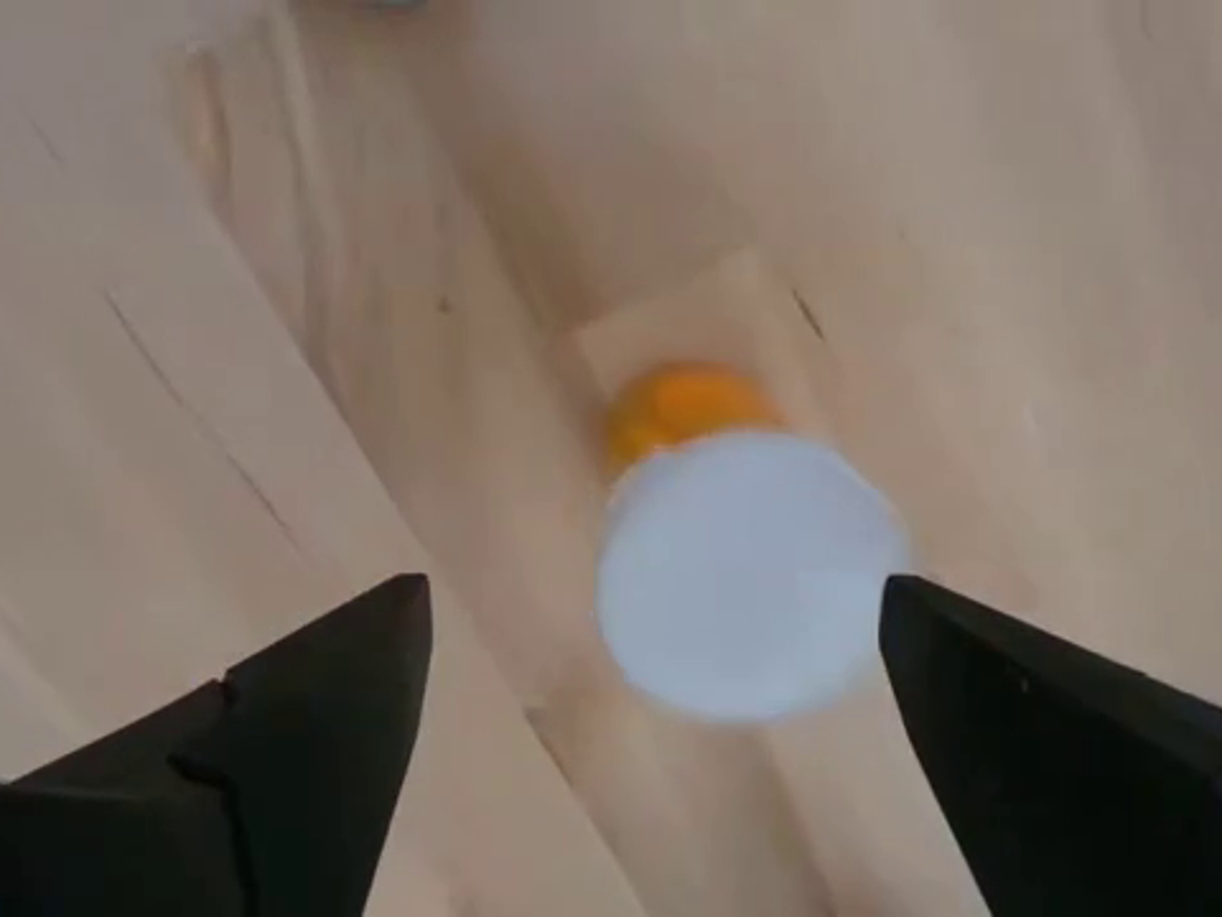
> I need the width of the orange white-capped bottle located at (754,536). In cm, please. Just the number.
4
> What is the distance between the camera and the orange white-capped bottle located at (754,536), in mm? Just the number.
112
